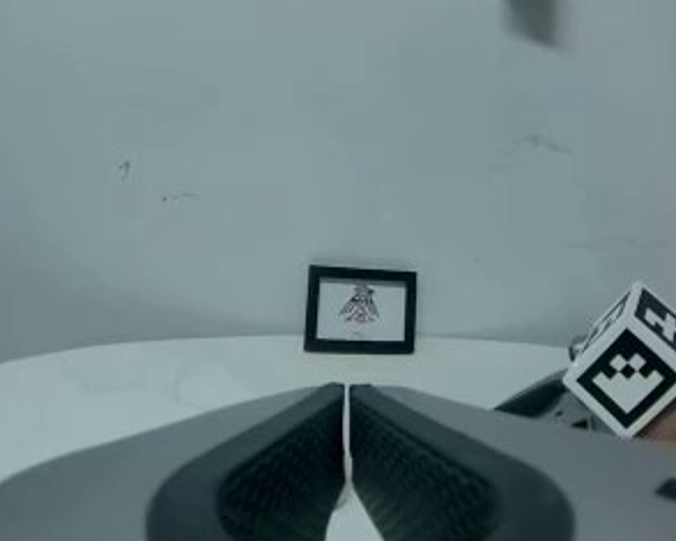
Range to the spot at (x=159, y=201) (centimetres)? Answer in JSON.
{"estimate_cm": 41.7}
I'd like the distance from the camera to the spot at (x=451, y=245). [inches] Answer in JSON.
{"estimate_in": 19.2}
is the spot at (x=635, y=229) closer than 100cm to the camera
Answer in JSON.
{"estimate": true}
